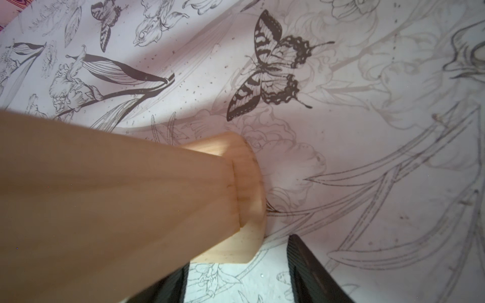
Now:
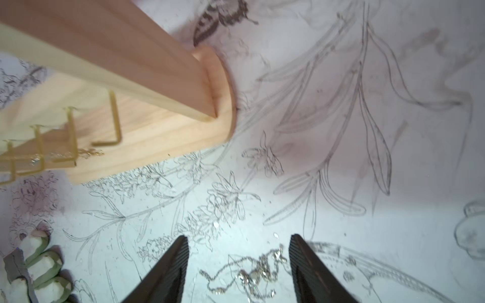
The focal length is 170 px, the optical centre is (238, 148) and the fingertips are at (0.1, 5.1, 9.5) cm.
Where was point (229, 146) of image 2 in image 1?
[256, 259]
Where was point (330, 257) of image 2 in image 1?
out of view
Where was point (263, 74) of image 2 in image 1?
[317, 174]
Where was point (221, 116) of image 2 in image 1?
[248, 224]
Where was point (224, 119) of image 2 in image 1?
[253, 230]
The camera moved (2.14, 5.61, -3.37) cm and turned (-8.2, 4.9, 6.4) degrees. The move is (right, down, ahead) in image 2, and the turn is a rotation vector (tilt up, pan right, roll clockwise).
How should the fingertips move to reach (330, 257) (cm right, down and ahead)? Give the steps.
In image 1: out of view, so can't triangulate
Estimated depth: about 14.2 cm
Right of the camera: about 7.7 cm
Down from the camera: about 8.5 cm
Offset = (right, down, depth) - fingertips = (7.7, 8.5, 14.2) - (0.1, 5.1, 9.5) = (7.6, 3.4, 4.7) cm
Between the fingers? no
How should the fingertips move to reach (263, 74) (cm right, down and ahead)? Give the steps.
In image 1: (317, 174)
Lens distortion: small, but non-square pixels can throw off triangulation
Estimated depth: about 15.4 cm
Right of the camera: about 2.3 cm
Down from the camera: about -6.3 cm
Offset = (right, down, depth) - fingertips = (2.3, -6.3, 15.4) - (0.1, 5.1, 9.5) = (2.2, -11.4, 5.9) cm
Between the fingers? no
